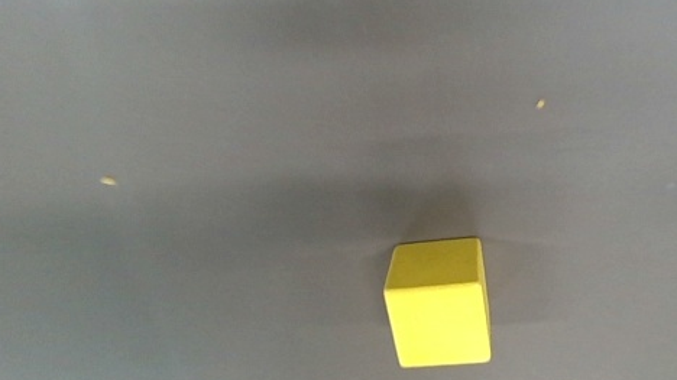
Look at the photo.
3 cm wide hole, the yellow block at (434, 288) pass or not Nope
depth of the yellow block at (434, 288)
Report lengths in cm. About 27.4 cm from the camera.
